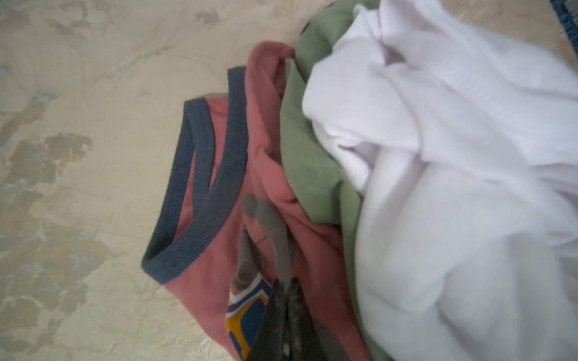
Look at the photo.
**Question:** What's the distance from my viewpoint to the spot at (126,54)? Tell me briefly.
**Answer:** From the viewpoint of this photo, the spot at (126,54) is 7.4 in away.

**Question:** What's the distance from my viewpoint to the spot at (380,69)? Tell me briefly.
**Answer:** From the viewpoint of this photo, the spot at (380,69) is 3.5 in away.

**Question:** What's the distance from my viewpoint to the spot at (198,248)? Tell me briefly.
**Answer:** From the viewpoint of this photo, the spot at (198,248) is 4.8 in away.

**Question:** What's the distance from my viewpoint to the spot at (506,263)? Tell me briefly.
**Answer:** From the viewpoint of this photo, the spot at (506,263) is 2.5 in away.

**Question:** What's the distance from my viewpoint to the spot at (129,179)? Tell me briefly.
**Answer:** From the viewpoint of this photo, the spot at (129,179) is 6.3 in away.

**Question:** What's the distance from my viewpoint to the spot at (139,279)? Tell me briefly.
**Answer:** From the viewpoint of this photo, the spot at (139,279) is 5.7 in away.

